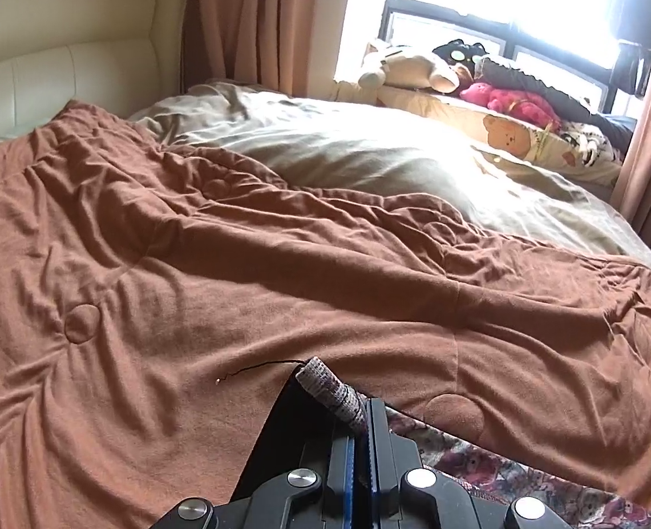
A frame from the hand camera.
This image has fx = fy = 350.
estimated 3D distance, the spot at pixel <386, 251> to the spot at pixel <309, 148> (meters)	0.299
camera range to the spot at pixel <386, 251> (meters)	0.465
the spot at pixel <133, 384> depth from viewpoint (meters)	0.269
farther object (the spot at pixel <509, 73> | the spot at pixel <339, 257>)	spot at pixel <509, 73>
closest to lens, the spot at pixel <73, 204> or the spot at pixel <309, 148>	spot at pixel <73, 204>
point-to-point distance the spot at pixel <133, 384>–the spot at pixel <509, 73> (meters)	1.603
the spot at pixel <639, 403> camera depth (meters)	0.253
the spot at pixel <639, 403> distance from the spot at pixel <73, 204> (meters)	0.798
